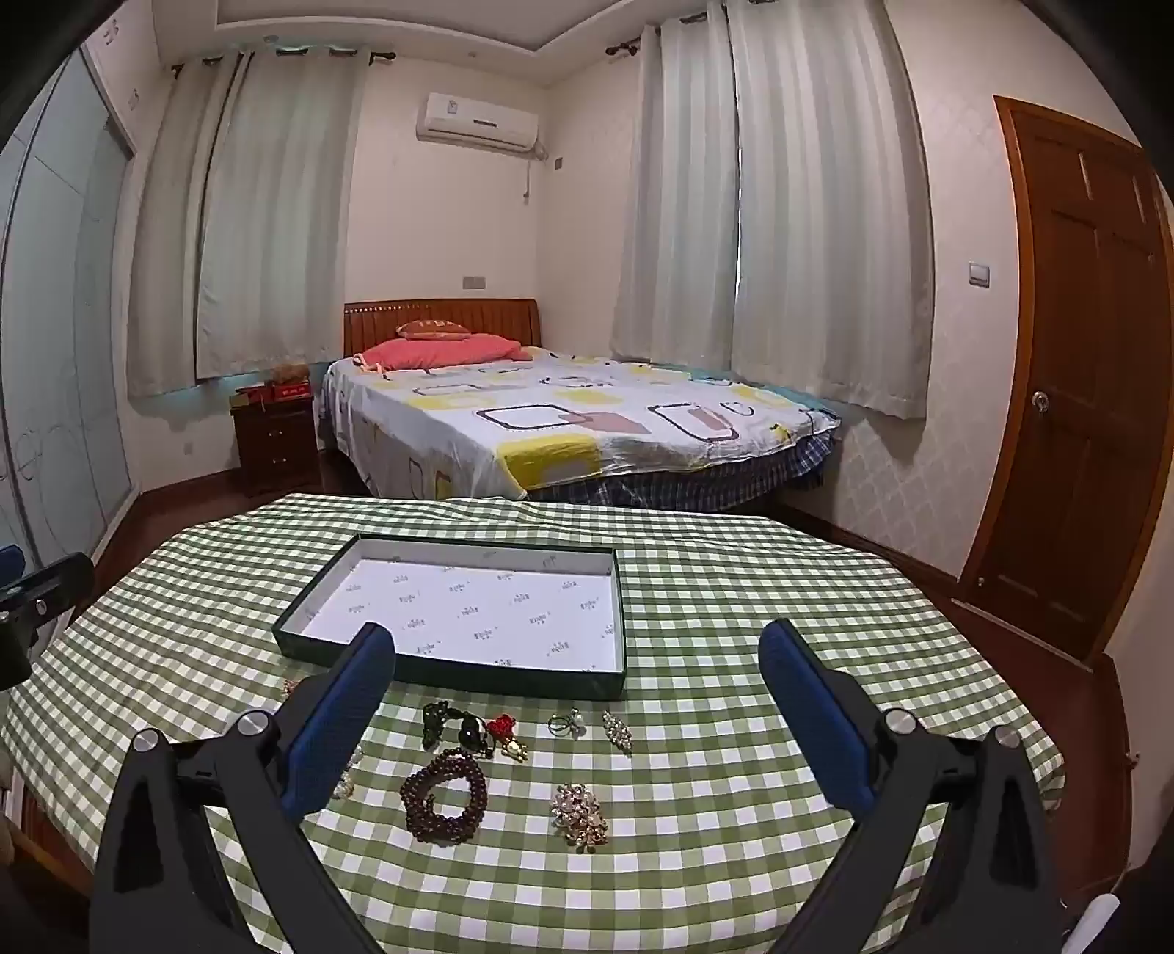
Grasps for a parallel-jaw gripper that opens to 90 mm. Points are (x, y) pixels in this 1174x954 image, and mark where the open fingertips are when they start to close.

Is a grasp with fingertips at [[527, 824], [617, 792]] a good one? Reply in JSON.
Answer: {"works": true}

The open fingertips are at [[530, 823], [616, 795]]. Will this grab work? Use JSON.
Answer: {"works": true}

